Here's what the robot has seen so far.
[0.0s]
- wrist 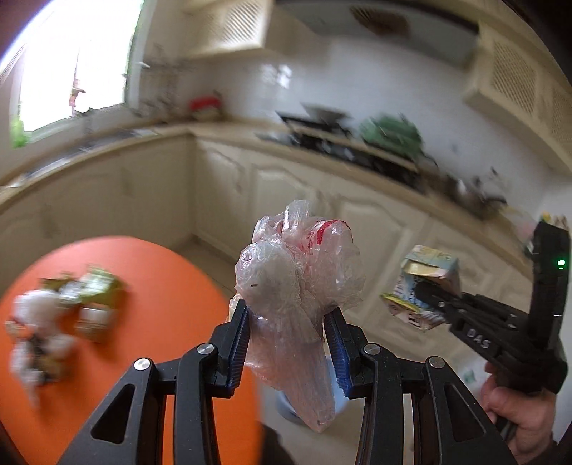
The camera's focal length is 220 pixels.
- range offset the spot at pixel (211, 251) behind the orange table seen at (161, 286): 102.4 cm
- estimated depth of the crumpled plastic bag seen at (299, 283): 10.6 cm
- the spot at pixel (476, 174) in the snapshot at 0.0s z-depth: 82.1 cm
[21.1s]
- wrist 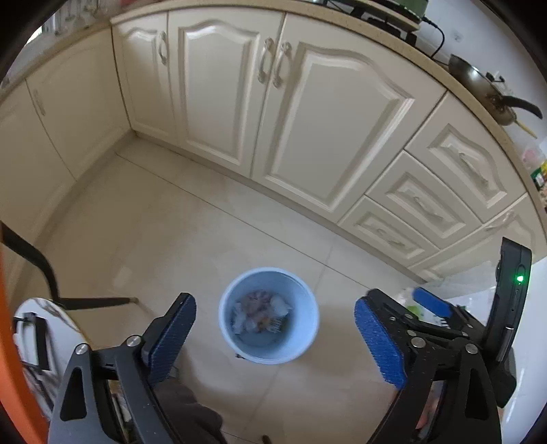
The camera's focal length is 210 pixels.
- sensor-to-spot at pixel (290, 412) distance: 54.9 cm
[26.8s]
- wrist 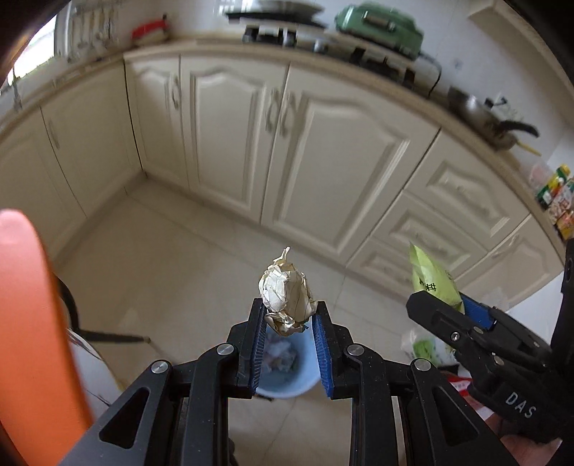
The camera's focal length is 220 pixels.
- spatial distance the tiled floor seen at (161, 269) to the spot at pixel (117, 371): 45.0 cm
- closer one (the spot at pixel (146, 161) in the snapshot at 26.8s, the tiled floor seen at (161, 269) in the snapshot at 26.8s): the tiled floor seen at (161, 269) in the snapshot at 26.8s
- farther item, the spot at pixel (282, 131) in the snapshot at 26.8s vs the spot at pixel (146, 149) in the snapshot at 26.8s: the spot at pixel (146, 149) in the snapshot at 26.8s
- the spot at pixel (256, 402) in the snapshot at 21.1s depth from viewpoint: 55.0 cm
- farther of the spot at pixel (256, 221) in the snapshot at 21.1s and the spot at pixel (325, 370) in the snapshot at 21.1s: the spot at pixel (256, 221) in the snapshot at 21.1s
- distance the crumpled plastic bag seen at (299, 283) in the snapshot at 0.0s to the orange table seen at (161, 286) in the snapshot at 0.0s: 33.2 cm
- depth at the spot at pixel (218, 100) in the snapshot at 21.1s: 54.4 cm
